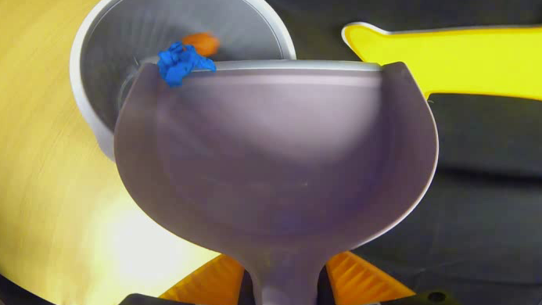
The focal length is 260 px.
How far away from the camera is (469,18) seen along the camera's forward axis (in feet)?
0.468

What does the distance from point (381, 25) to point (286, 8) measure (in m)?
0.116

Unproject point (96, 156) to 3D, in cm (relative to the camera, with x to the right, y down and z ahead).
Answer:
(-27.4, 1.2, 32.3)

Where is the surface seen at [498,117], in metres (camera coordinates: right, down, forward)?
(0.308, -0.046, 0.231)

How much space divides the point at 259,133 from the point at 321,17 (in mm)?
190

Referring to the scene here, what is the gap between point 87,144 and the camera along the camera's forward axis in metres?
0.314

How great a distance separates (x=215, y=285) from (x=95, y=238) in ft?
1.203

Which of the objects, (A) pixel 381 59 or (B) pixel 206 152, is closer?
(B) pixel 206 152

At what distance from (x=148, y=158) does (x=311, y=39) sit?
26.6 centimetres

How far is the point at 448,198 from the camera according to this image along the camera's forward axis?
0.413m

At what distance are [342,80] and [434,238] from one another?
0.514 metres

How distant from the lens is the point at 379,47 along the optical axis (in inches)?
9.83

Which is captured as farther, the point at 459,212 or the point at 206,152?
the point at 459,212

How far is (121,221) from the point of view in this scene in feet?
1.141

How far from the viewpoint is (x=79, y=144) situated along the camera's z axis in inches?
12.08

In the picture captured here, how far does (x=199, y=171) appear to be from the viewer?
16.6 cm

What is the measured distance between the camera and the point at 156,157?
15.8 centimetres

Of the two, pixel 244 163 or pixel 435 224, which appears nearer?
pixel 244 163

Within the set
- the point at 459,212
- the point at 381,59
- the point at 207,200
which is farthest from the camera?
the point at 459,212

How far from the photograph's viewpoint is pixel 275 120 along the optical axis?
0.172m

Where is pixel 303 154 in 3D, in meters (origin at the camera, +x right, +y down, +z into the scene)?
(0.022, 0.002, 0.173)

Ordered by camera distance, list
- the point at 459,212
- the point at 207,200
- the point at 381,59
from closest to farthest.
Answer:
the point at 207,200 → the point at 381,59 → the point at 459,212
